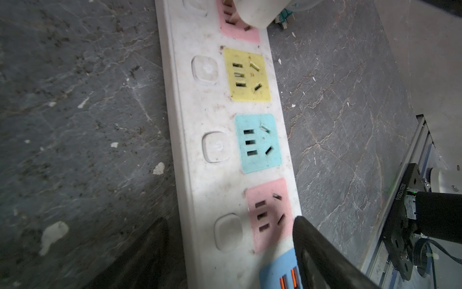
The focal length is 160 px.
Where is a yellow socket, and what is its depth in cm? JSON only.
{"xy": [247, 75], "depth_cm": 10.9}
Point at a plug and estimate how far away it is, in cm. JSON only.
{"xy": [262, 11], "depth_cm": 8.9}
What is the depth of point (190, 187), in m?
0.079
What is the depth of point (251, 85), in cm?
11.0
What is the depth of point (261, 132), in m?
0.107
